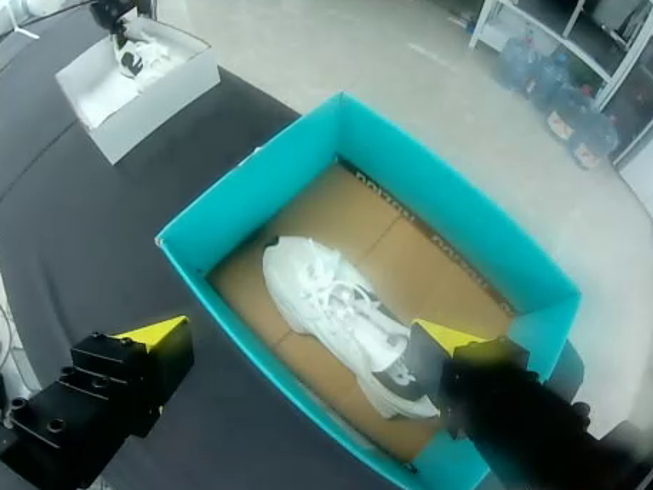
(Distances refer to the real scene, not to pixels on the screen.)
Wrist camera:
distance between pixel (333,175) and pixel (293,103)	1.30 m.
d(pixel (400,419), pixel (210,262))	0.34 m.
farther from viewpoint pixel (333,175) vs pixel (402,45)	Pixel (402,45).
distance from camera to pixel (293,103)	1.56 m.
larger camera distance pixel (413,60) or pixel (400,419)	Pixel (413,60).
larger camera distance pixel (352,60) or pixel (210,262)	Pixel (352,60).
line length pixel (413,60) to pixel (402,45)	0.21 m.
